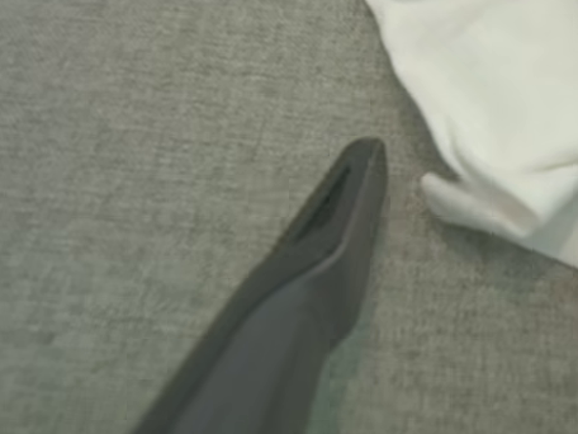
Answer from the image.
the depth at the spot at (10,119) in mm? 130 millimetres.
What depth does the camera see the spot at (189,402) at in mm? 71 millimetres.
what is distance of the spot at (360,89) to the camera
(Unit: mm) 121 millimetres.
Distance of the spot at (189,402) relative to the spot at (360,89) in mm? 70 millimetres.
